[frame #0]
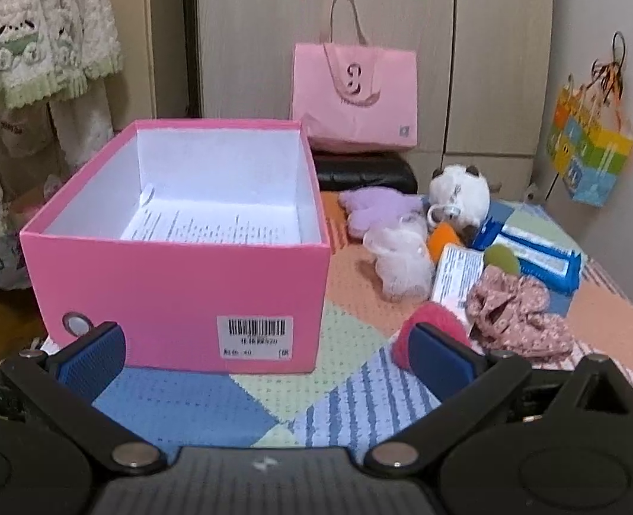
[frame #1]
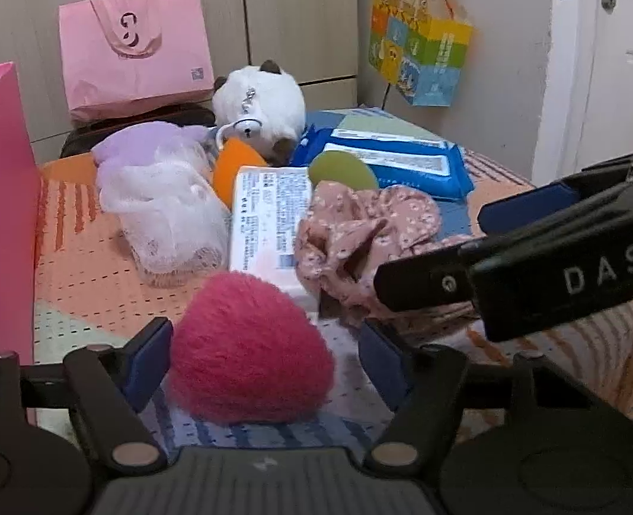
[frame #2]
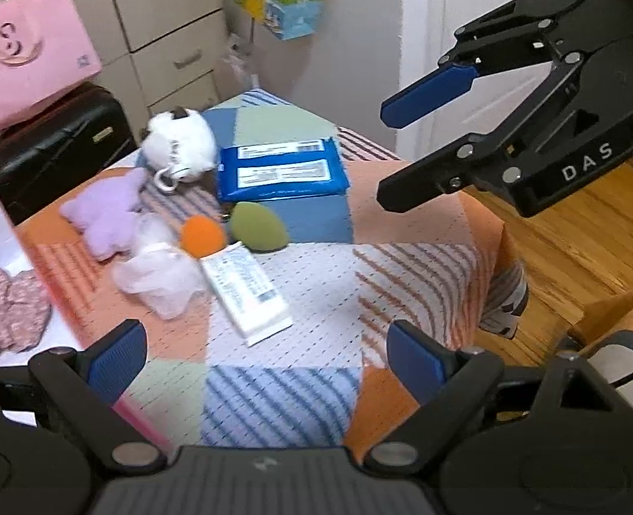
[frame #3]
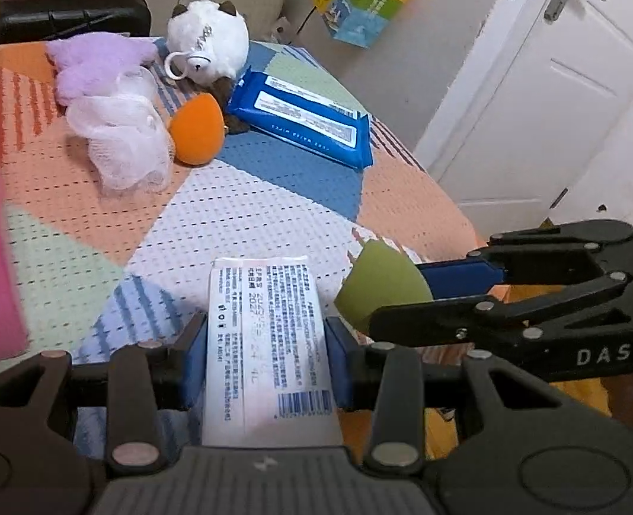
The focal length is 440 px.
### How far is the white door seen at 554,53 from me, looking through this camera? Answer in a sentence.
The camera is separated from the white door seen at 554,53 by 33.9 inches.

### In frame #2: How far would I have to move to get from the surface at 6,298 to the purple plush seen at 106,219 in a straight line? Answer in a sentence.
Between the surface at 6,298 and the purple plush seen at 106,219, the distance is 5.0 inches.

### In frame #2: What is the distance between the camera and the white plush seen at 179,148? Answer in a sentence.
The distance between the lens and the white plush seen at 179,148 is 16.5 inches.

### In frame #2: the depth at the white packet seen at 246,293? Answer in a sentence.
Seen from the camera, the white packet seen at 246,293 lies at a depth of 13.7 inches.

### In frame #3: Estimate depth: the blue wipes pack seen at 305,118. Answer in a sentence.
The image puts the blue wipes pack seen at 305,118 at a depth of 14.0 inches.

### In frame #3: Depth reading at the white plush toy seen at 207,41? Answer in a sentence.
The camera is separated from the white plush toy seen at 207,41 by 13.1 inches.

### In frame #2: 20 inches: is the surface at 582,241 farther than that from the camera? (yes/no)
yes

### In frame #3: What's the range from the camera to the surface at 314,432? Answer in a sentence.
Measured from the camera, the surface at 314,432 is 4.9 inches away.

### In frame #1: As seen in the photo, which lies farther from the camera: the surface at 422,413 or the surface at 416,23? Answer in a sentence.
Of the surface at 422,413 and the surface at 416,23, the one sitting further away is the surface at 416,23.

